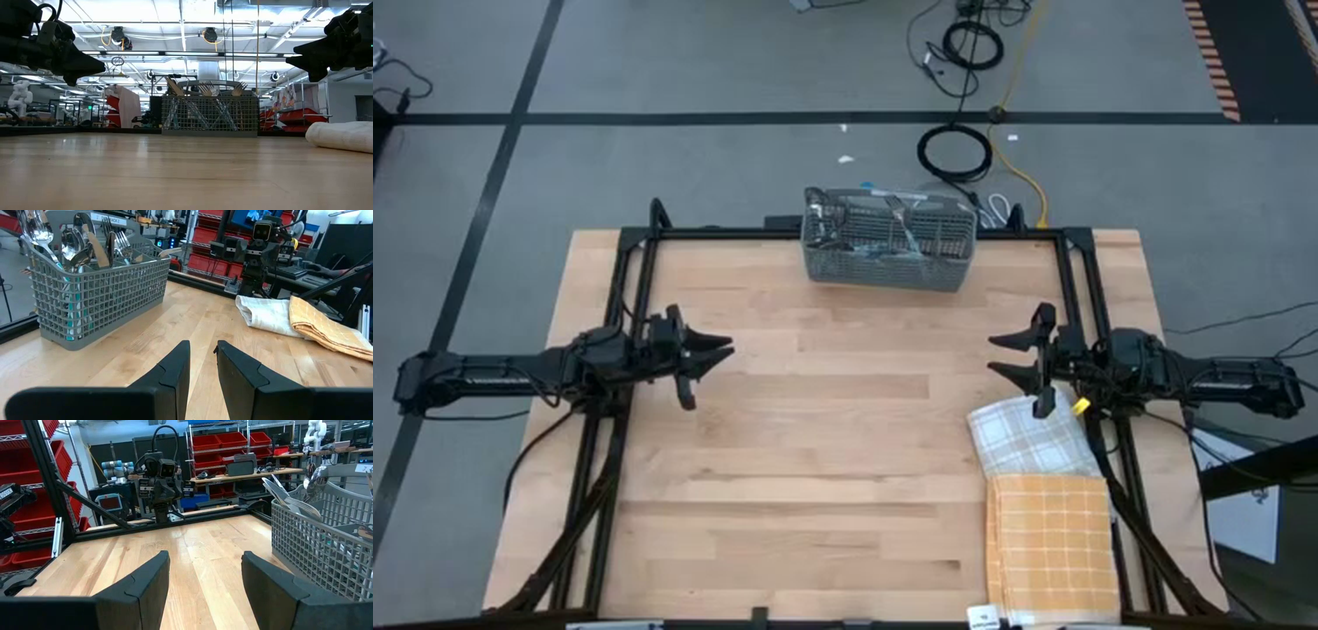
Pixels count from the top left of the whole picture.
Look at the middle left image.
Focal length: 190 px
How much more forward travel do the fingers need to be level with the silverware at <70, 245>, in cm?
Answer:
22.4 cm
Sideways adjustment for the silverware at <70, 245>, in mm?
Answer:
left: 199 mm
